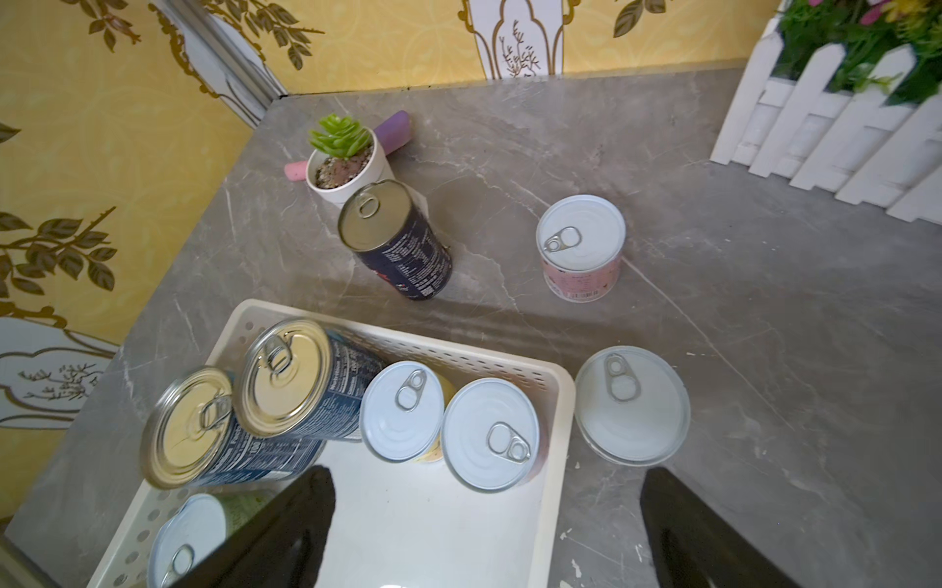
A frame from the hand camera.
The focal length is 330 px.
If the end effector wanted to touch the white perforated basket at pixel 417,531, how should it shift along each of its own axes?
For the tool tip to get to the white perforated basket, move it 5.7cm left, 21.3cm down and 11.0cm forward.
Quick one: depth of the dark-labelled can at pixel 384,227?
In this image, the depth of the dark-labelled can at pixel 384,227 is roughly 29.5cm.
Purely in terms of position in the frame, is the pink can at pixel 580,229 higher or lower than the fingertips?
In the frame, the pink can at pixel 580,229 appears higher than the fingertips.
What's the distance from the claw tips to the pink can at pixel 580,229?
The gap between the jaw tips and the pink can at pixel 580,229 is about 24.4cm.
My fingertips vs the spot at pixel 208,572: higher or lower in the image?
The fingertips are higher in the image.
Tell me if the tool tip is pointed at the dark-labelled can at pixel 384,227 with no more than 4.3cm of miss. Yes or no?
no
